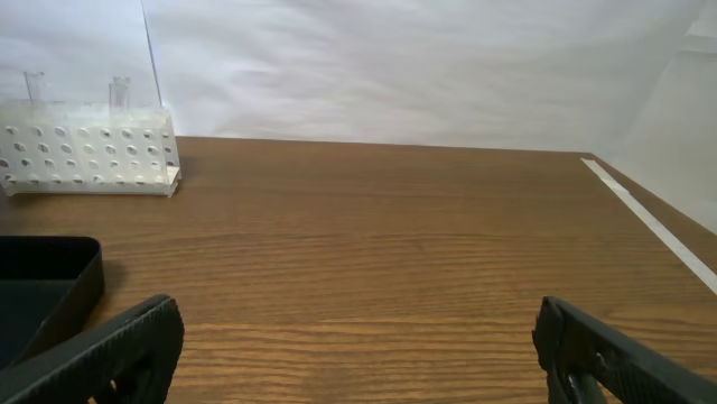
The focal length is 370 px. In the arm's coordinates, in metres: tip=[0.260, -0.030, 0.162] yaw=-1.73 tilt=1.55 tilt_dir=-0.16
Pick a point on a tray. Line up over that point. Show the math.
Tray: pixel (50, 279)
Going straight down, the gripper lands: below the picture
Gap right in the picture: about -0.257 m
Gap up in the picture: about 0.167 m
Picture right, in the arm's axes = (cos(yaw), sin(yaw)) = (cos(-1.73), sin(-1.73)) = (-0.159, -0.987)
Picture up, in the arm's axes = (-sin(yaw), cos(yaw)) = (0.987, -0.159)
Move = gap right * picture right + gap up * picture up = -0.257 * (-0.159, -0.987) + 0.167 * (0.987, -0.159) = (0.206, 0.227) m
Target = tip + move = (0.260, -0.030) + (0.206, 0.227) = (0.466, 0.197) m
Distance to move = sqrt(0.206^2 + 0.227^2) = 0.307 m
Lined up already (within 0.02 m)? 0.307 >= 0.02, so no
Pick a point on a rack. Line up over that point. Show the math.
Rack: pixel (91, 157)
Going straight down, the gripper lands: below the picture
Gap right in the picture: about -0.301 m
Gap up in the picture: about 0.311 m
Picture right, in the arm's axes = (cos(yaw), sin(yaw)) = (cos(-1.73), sin(-1.73)) = (-0.159, -0.987)
Picture up, in the arm's axes = (-sin(yaw), cos(yaw)) = (0.987, -0.159)
Move = gap right * picture right + gap up * picture up = -0.301 * (-0.159, -0.987) + 0.311 * (0.987, -0.159) = (0.355, 0.248) m
Target = tip + move = (0.260, -0.030) + (0.355, 0.248) = (0.615, 0.218) m
Distance to move = sqrt(0.355^2 + 0.248^2) = 0.433 m
Lined up already (within 0.02 m)? 0.433 >= 0.02, so no
